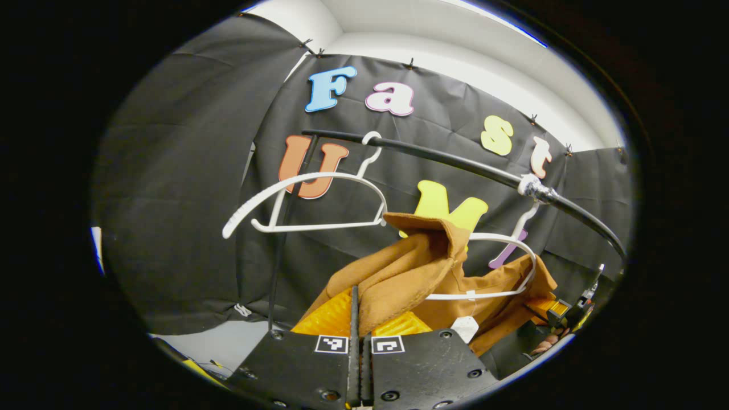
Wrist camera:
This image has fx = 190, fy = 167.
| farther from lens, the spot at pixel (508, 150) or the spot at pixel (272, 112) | The spot at pixel (272, 112). |
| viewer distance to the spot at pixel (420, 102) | 64.8 cm. |
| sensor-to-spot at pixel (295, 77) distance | 67.3 cm. |
